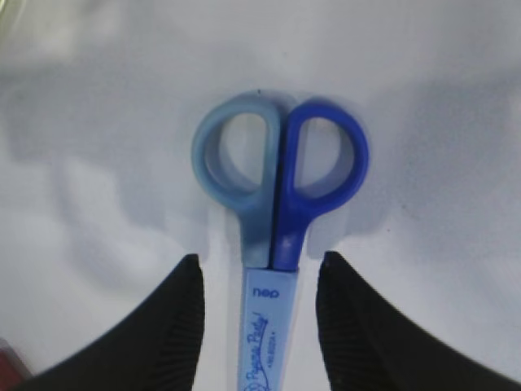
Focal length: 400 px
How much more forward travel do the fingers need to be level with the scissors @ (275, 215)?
The fingertips would draw level with the scissors @ (275, 215) after a forward move of 1.2 centimetres.

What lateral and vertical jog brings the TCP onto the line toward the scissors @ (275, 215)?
To aim the arm at the scissors @ (275, 215), jog it 0.6 centimetres right and 1.0 centimetres up.

